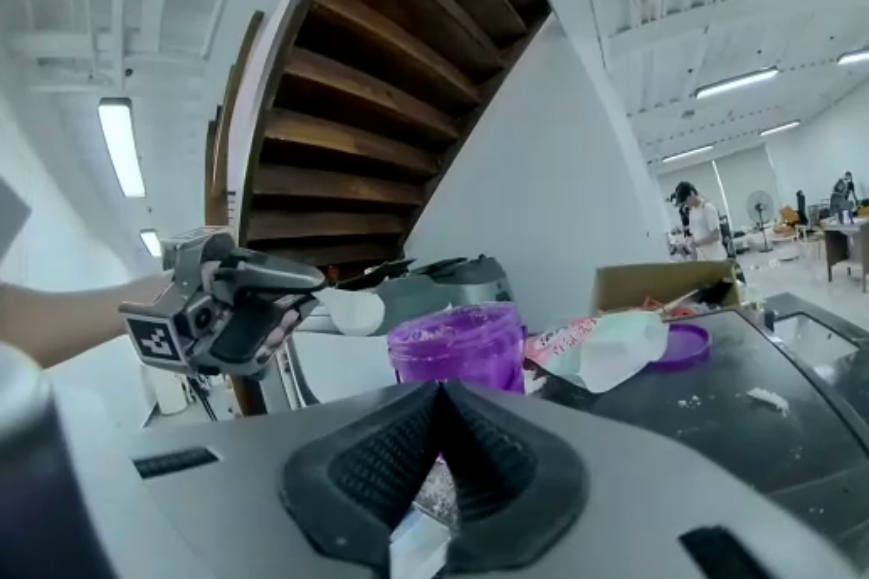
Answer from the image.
To fit around the scoop located at (355,313), the fingers should spread 5 cm.
Of the purple tub located at (461,342) and the scoop located at (355,313), the more remote from the camera is the purple tub.
